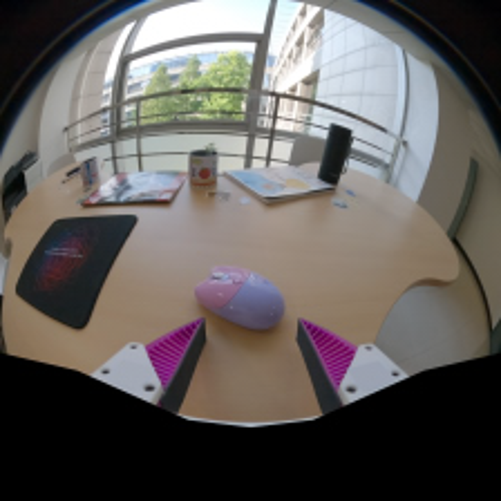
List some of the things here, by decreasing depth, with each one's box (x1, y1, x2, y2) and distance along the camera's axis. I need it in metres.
- gray chair: [289, 136, 327, 166], 1.185 m
- black cylindrical speaker: [318, 123, 353, 186], 0.516 m
- blue and white book: [226, 166, 335, 204], 0.510 m
- small printed can: [188, 150, 217, 186], 0.412 m
- pink and purple computer mouse: [195, 266, 284, 331], 0.195 m

